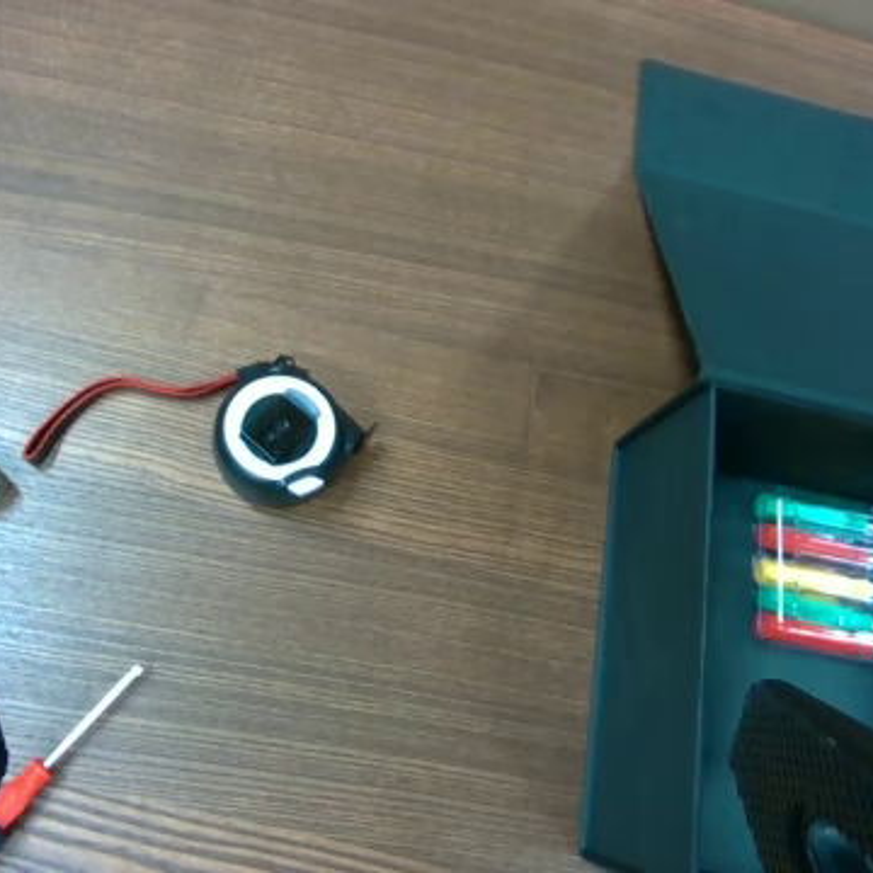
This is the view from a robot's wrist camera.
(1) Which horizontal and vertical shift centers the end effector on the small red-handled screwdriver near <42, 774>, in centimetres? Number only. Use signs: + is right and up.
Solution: -12.2, -16.7
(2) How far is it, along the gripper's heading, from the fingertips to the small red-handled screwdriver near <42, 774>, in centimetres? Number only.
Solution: 13.4
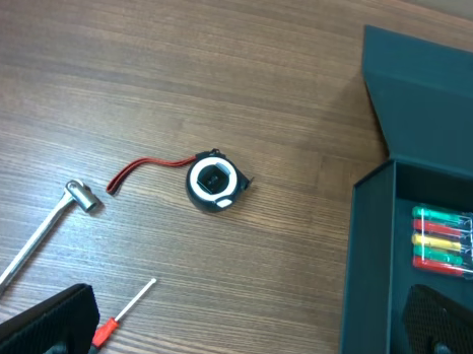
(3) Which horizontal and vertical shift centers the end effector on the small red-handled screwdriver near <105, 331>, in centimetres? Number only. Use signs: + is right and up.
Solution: -12.9, -16.9
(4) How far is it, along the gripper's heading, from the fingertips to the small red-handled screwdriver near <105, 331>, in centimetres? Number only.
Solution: 12.9
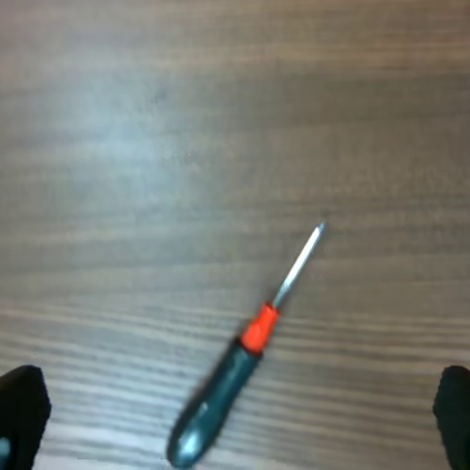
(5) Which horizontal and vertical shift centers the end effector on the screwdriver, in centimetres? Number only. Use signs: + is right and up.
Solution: -2.2, -10.5
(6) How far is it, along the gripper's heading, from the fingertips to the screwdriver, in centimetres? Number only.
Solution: 7.7
